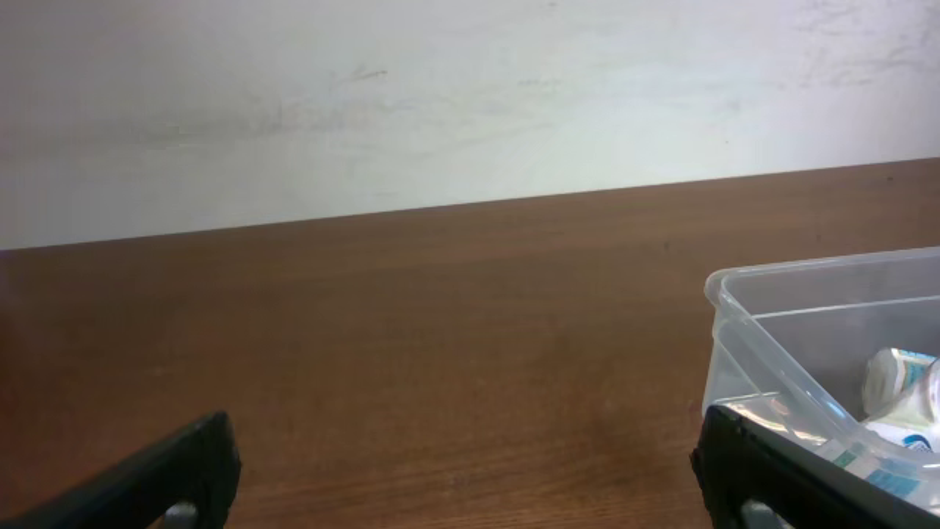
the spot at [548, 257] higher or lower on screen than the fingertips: Higher.
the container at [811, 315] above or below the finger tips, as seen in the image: Above.
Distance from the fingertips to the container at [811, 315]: 277 millimetres.
